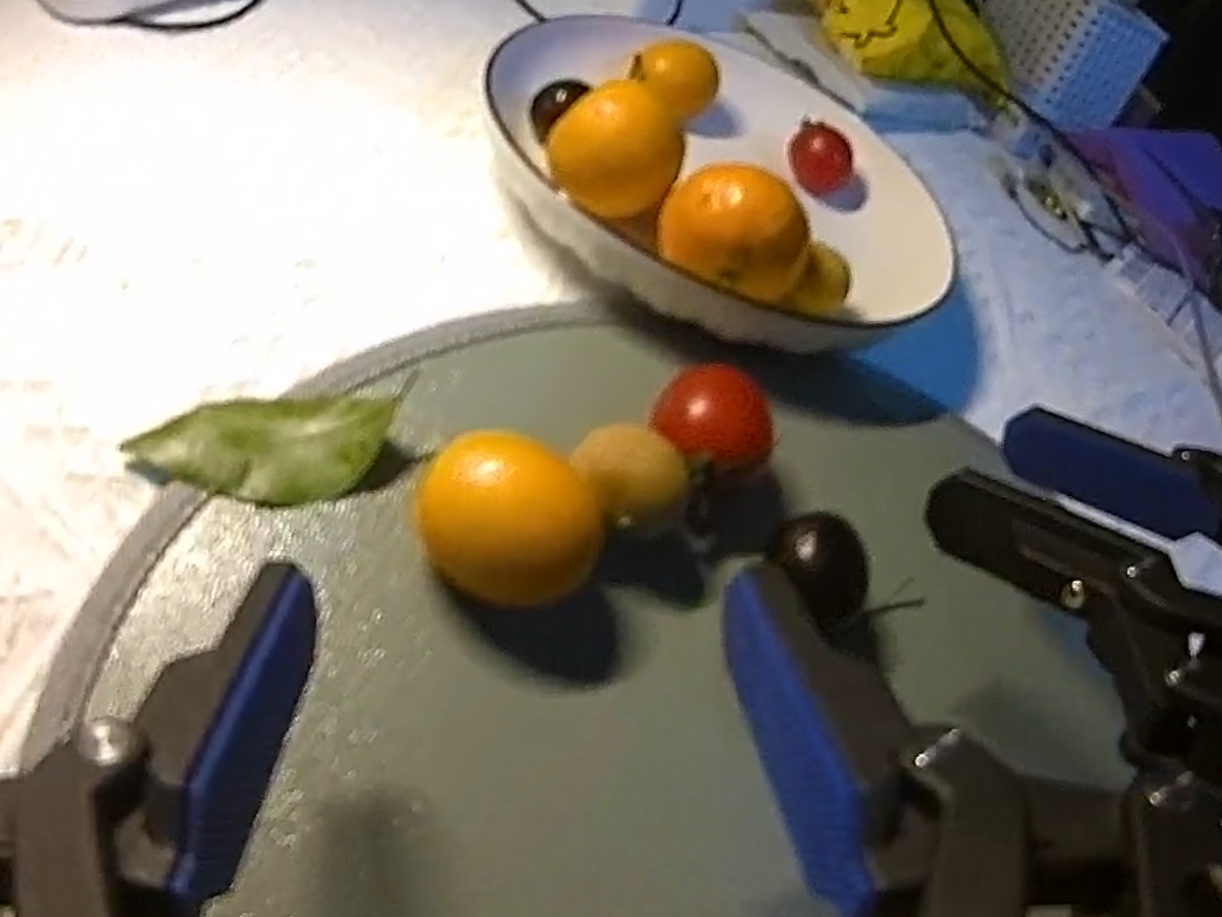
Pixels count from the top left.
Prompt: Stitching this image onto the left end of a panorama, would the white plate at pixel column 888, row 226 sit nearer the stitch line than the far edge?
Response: yes

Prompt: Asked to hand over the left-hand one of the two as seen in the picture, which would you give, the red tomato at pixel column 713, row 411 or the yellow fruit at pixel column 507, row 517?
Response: the yellow fruit

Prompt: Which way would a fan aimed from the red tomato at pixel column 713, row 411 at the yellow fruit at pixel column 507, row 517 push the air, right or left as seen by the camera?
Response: left

